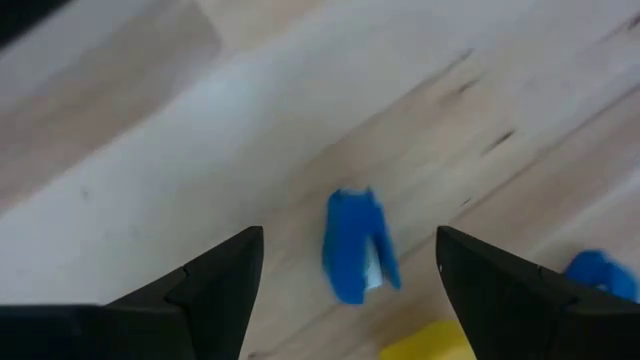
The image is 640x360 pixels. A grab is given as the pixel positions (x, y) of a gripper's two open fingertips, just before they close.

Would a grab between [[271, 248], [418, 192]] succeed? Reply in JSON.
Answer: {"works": true}

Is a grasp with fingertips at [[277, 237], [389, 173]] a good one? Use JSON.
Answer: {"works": false, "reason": "slips"}

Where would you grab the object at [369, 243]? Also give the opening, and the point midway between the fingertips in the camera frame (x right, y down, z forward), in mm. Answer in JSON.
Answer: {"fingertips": [[293, 273], [411, 226]], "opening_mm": 48, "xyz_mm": [12, 25, 122]}

